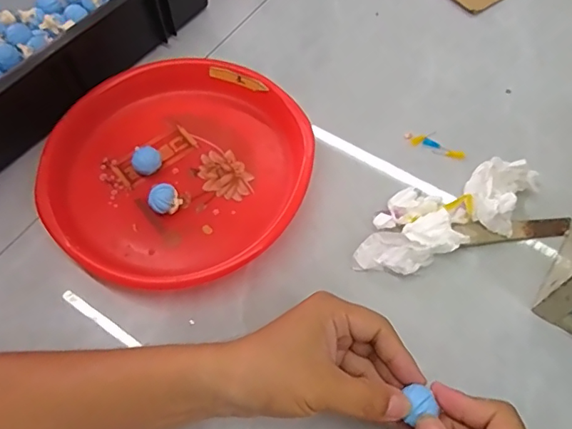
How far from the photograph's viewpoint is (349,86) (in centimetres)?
55.4

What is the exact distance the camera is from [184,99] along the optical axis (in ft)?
1.773

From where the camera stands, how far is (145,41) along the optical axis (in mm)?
561

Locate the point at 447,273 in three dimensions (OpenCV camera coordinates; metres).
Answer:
(0.141, 0.051, 0.441)

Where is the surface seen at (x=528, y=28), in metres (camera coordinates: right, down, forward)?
(0.283, -0.217, 0.588)

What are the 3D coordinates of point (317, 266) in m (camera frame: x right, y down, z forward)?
(0.028, 0.046, 0.452)

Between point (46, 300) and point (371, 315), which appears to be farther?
point (46, 300)

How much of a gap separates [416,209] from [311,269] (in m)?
0.110

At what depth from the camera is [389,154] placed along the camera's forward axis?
20.08 inches

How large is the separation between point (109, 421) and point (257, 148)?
0.285 m

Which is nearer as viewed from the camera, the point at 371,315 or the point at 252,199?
the point at 371,315

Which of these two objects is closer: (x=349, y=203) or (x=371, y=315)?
(x=371, y=315)

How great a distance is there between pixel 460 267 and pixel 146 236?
284mm

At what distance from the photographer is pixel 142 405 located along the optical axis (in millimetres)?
334

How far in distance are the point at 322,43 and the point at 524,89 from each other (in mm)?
230

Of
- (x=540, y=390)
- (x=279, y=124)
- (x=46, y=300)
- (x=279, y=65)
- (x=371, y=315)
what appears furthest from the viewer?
(x=279, y=65)

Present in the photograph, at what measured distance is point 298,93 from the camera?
0.549m

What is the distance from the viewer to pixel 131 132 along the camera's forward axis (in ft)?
1.739

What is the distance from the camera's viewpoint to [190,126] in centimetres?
53.7

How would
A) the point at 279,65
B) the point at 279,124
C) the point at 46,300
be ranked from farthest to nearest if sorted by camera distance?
the point at 279,65 → the point at 279,124 → the point at 46,300

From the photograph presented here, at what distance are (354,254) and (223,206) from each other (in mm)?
132

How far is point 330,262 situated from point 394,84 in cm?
22.5

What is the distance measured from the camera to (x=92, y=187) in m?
0.491
